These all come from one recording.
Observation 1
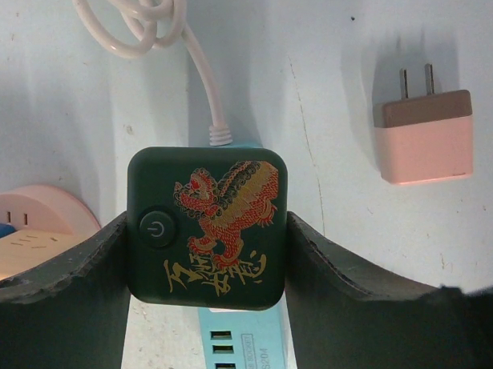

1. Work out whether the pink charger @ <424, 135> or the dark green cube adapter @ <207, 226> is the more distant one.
The pink charger is the more distant one.
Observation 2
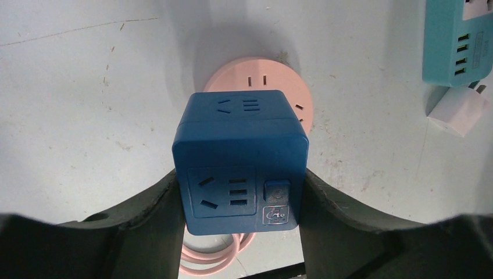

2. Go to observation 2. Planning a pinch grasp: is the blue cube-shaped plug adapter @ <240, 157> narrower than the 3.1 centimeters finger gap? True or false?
False
